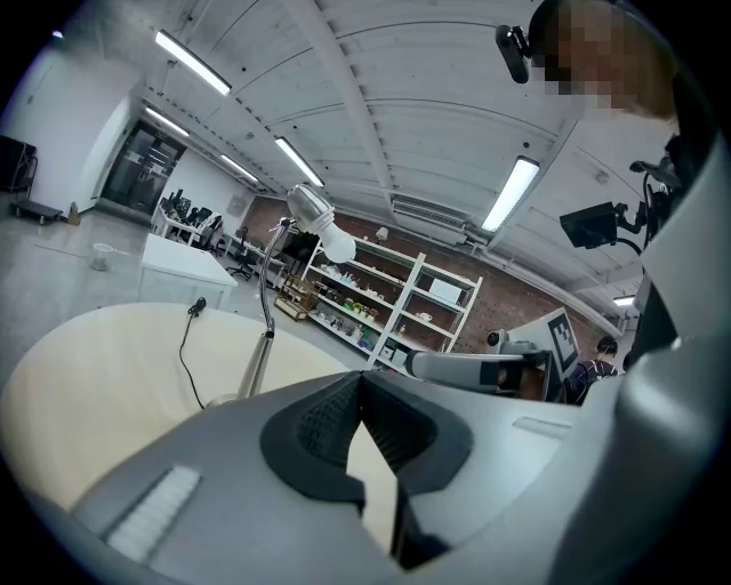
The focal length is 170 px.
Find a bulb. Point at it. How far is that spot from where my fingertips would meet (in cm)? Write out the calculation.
Where the fingertips would meet: pixel (371, 368), depth: about 11.0 cm
Bulb: pixel (338, 245), depth: about 24.9 cm
Ahead = object depth - fingertip depth = 24.9 - 11.0 = 13.9 cm
Right of the fingertips: about -4.0 cm
Down from the fingertips: about -11.8 cm
Straight-line distance = sqrt(ahead^2 + right^2 + down^2) = sqrt(13.9^2 + (-4.0)^2 + (-11.8)^2) = 18.7 cm
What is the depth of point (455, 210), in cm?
251.8
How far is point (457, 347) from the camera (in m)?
2.94
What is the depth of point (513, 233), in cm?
219.9
